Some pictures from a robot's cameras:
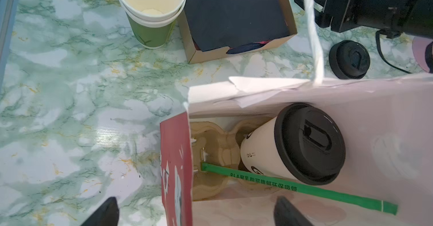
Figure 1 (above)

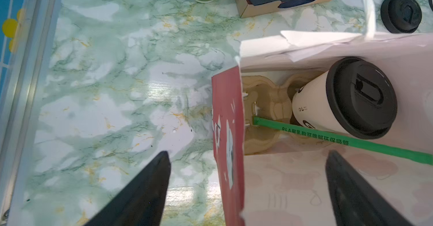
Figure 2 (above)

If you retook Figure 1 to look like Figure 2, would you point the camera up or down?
down
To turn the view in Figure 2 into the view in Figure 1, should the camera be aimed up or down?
up
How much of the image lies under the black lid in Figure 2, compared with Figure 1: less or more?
more
